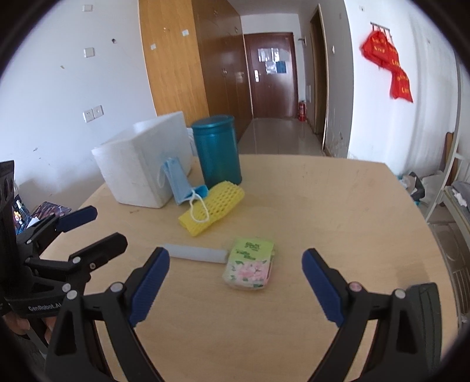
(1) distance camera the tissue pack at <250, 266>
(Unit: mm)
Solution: Around 215 mm
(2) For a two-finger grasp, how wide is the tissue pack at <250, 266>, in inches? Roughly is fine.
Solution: Around 2 in
